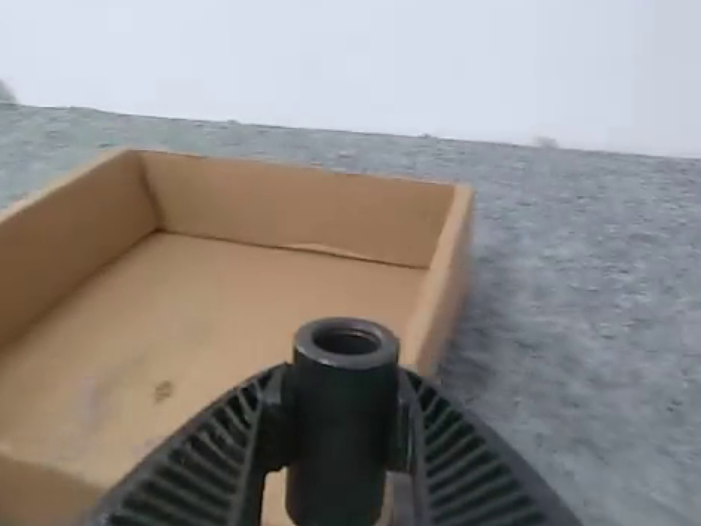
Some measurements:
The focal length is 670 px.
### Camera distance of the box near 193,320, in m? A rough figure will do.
Approximately 0.25 metres.

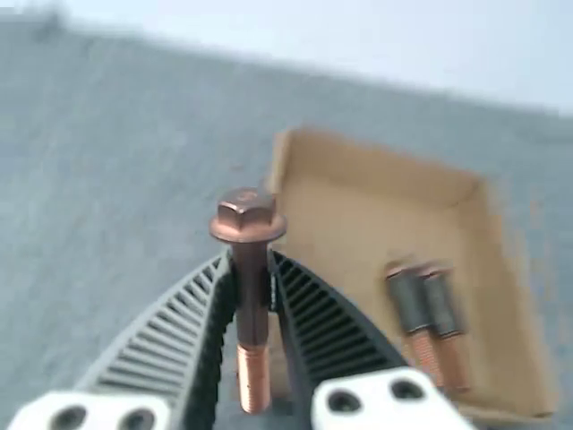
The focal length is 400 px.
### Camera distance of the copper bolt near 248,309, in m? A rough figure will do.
Approximately 0.11 metres.

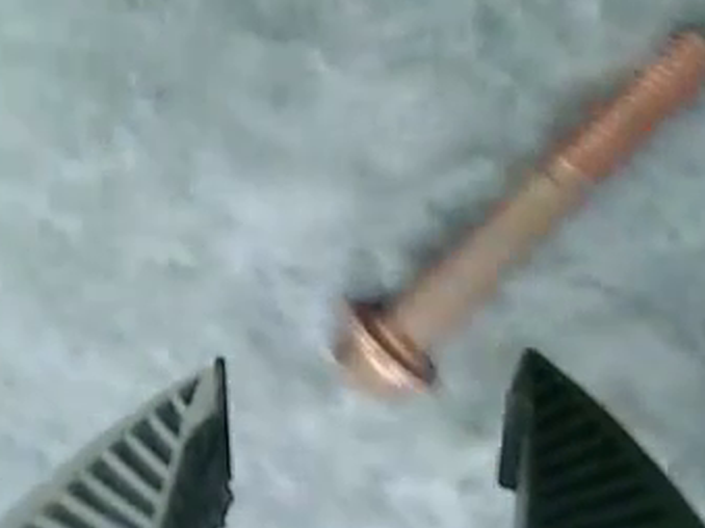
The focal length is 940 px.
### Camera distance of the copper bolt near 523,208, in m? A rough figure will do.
Approximately 0.15 metres.

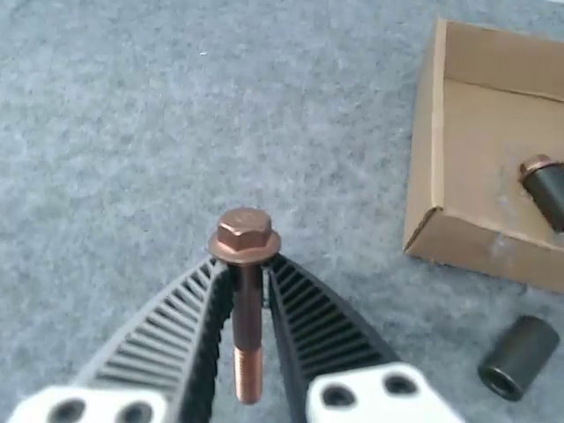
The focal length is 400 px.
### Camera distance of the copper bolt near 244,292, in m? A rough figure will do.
Approximately 0.11 metres.

